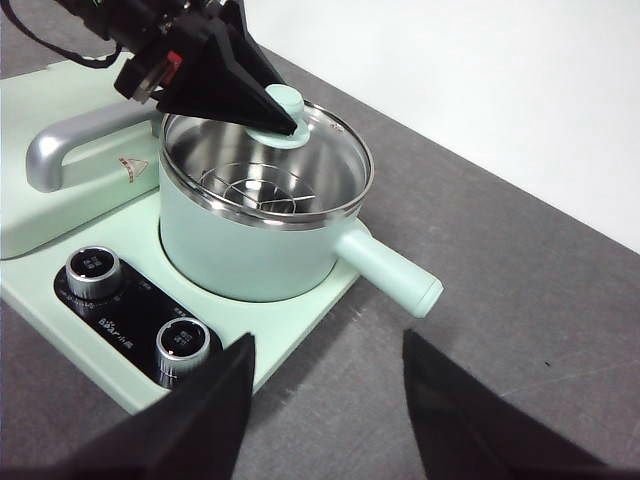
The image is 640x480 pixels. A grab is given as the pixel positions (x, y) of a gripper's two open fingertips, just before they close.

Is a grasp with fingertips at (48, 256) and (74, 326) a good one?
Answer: No

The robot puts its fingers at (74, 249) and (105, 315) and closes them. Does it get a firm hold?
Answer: Yes

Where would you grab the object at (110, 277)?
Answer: [[53, 293], [131, 266]]

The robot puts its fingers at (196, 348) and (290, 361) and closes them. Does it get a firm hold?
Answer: No

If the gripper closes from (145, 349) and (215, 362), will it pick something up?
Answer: Yes

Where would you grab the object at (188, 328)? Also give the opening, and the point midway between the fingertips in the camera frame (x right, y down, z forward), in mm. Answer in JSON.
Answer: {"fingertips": [[138, 350], [224, 351]], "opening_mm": 54, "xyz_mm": [-95, 74, 296]}

